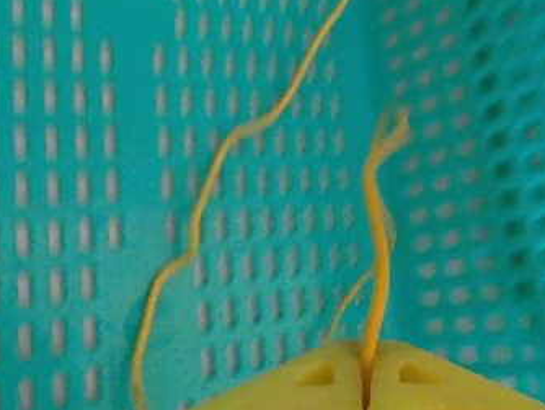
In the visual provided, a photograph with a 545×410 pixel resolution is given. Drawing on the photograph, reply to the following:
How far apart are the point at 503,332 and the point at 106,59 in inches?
6.56

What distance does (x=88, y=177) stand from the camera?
0.22m

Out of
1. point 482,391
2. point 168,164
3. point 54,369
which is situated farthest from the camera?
point 168,164

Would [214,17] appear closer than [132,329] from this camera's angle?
No

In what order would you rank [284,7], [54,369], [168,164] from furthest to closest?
[284,7]
[168,164]
[54,369]

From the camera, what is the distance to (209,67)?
24.0 cm

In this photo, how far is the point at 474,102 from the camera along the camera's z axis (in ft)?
0.75

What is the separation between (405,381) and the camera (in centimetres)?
8.1

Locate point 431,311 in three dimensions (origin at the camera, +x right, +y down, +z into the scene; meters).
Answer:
(0.061, 0.041, 0.247)

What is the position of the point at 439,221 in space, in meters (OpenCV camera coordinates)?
(0.064, 0.006, 0.243)

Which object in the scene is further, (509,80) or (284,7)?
(284,7)

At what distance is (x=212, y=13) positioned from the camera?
24.1cm

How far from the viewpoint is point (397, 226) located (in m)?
0.26

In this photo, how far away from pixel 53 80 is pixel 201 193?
6.0 cm

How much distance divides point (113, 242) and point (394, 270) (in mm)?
110

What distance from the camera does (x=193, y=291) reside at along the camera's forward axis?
22.4cm

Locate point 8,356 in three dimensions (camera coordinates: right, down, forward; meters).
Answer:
(-0.074, 0.043, 0.199)

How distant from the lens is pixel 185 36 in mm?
236

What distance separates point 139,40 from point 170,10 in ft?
0.06

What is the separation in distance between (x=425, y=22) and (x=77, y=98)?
5.23 inches

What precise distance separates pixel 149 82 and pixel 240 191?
50 millimetres

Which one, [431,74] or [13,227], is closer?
[13,227]

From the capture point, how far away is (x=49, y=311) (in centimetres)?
20.5
